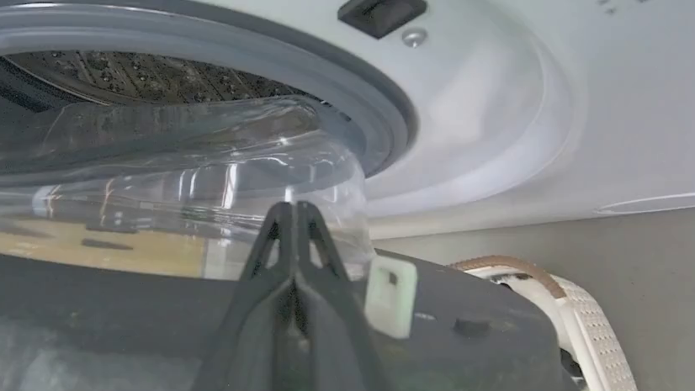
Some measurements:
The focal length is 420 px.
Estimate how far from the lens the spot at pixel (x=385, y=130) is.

24.8 cm

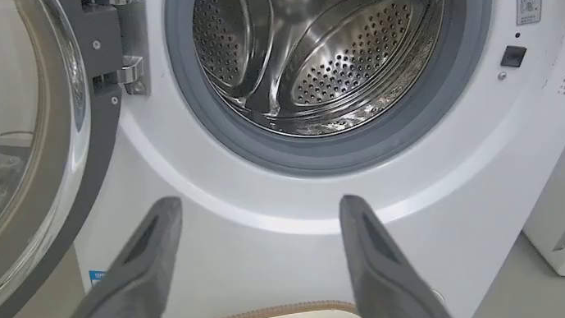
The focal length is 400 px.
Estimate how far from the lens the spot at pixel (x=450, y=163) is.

51.2 cm

